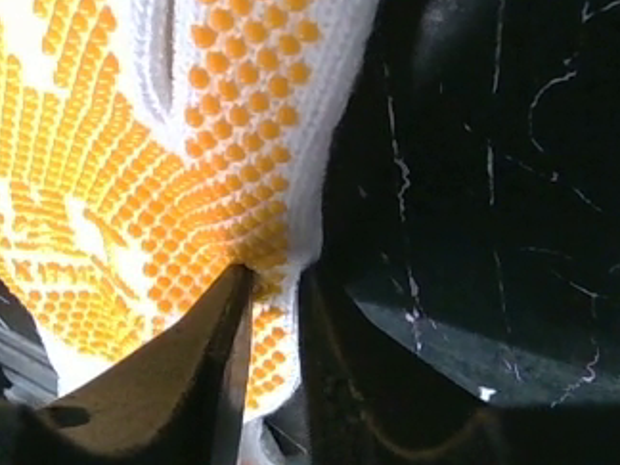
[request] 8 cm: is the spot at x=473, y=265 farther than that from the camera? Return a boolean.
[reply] True
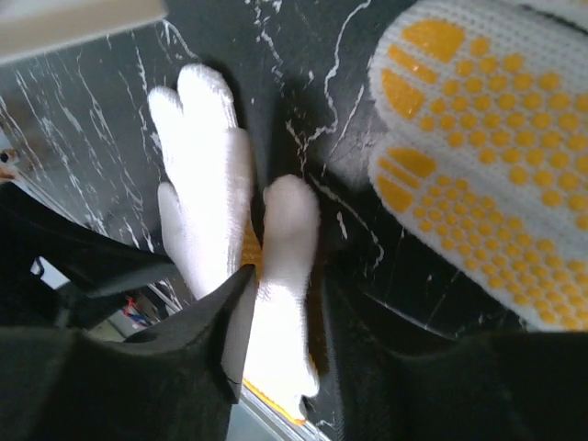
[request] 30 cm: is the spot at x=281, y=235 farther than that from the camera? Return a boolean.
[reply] False
